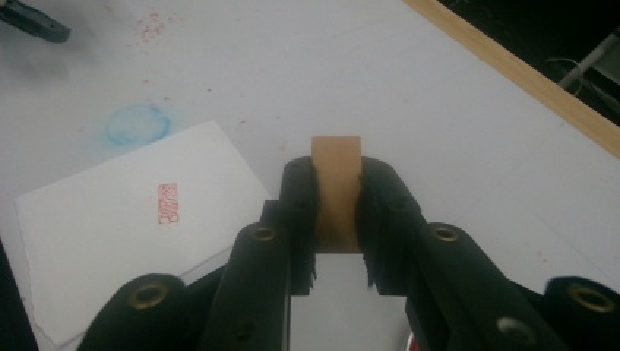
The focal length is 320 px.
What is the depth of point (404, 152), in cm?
29.2
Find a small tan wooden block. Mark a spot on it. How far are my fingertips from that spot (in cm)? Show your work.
Where the fingertips would meet: pixel (334, 193), depth ≈ 11.2 cm
Small tan wooden block: pixel (337, 149), depth ≈ 10.2 cm
Ahead = object depth − fingertip depth = 10.2 − 11.2 = -1.0 cm
Right of the fingertips ≈ 0.0 cm
Down from the fingertips ≈ -1.5 cm
Distance = √(ahead² + right² + down²) = √((-1.0)² + 0.0² + (-1.5)²) = 1.8 cm
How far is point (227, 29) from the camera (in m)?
0.349
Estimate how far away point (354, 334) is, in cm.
20.0
